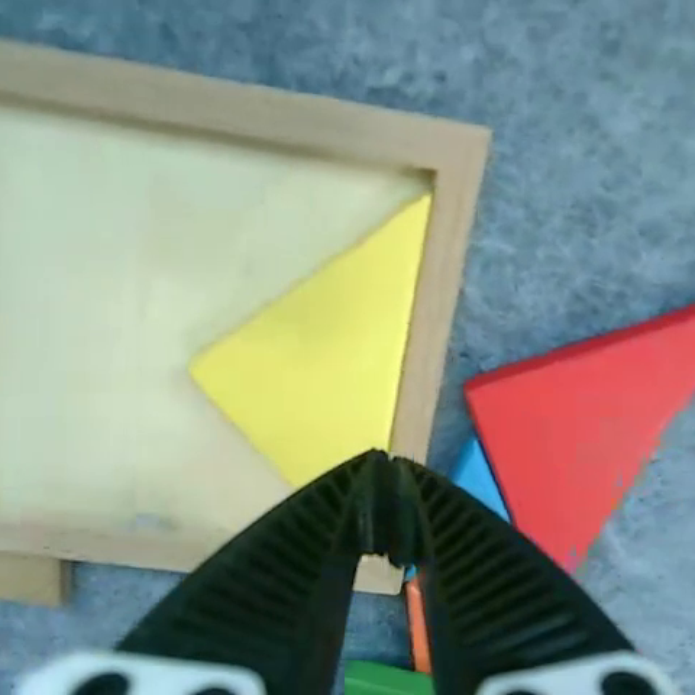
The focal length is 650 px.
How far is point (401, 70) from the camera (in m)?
0.138
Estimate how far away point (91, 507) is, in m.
0.173
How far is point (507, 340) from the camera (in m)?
0.161
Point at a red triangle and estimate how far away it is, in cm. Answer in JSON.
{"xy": [595, 413], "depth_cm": 15.7}
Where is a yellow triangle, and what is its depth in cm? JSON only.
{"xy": [320, 355], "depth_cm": 15.3}
